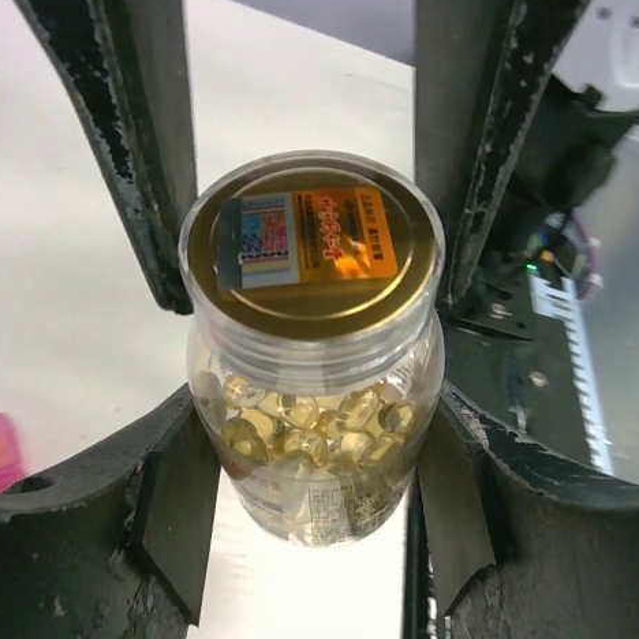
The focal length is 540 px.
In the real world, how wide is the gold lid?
about 3.7 centimetres

